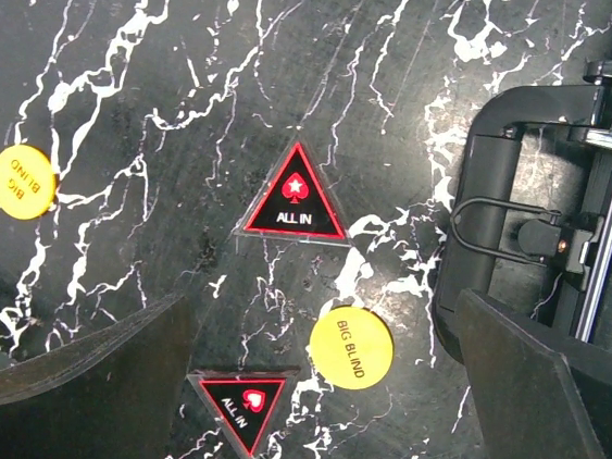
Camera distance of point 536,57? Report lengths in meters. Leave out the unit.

0.228

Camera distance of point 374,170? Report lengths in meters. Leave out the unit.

0.257

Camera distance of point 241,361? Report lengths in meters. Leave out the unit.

0.291

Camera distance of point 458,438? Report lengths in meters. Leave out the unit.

0.256

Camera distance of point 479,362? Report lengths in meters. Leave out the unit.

0.122

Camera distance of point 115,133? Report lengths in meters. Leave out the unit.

0.302

